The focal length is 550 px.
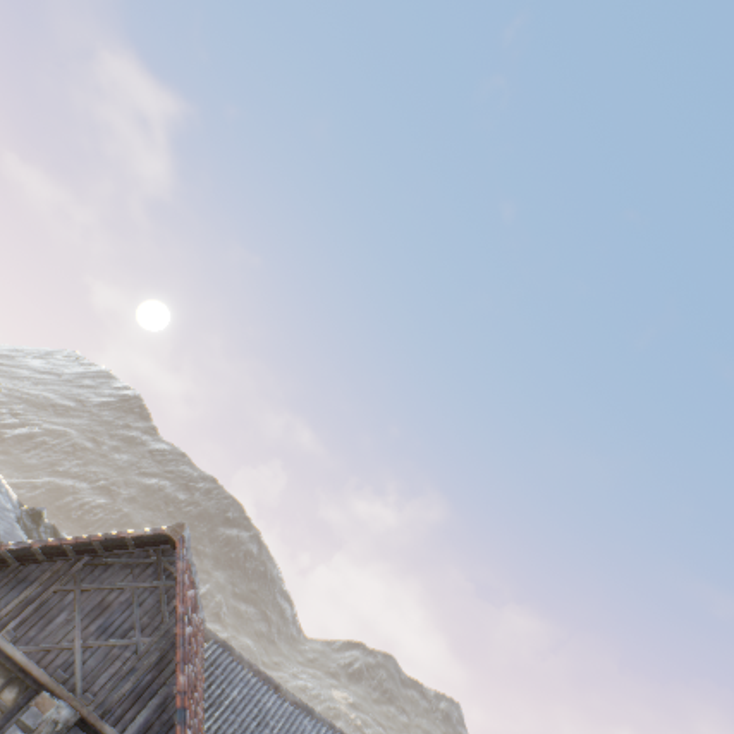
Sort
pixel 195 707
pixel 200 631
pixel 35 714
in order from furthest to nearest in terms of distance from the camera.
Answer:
1. pixel 200 631
2. pixel 195 707
3. pixel 35 714

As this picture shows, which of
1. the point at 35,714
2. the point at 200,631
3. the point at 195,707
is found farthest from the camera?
the point at 200,631

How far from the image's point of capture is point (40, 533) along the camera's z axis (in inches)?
1123

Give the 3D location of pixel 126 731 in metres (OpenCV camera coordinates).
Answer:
(-3.77, 5.86, 8.70)

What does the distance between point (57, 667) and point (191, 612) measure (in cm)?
248

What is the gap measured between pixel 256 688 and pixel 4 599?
26.7 ft

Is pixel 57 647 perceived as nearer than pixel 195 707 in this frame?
Yes

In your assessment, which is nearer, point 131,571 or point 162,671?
point 162,671

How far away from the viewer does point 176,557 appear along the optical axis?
34.4ft

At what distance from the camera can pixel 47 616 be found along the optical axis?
9.60 meters

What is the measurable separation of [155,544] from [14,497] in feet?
73.7

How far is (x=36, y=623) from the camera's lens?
951cm

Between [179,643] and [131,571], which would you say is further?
[131,571]

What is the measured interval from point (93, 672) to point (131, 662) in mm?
567

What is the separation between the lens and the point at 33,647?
30.4 feet

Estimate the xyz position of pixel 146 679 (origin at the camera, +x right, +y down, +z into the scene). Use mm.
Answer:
(-3633, 5314, 9207)

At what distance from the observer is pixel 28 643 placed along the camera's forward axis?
9.31m

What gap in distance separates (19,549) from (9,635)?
53.9 inches

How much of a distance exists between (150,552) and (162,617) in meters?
1.26

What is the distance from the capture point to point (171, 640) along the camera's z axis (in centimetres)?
960

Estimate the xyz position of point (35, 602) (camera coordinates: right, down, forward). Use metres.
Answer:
(-5.59, 4.11, 9.67)

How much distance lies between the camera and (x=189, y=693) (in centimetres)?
928

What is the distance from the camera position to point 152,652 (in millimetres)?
9479
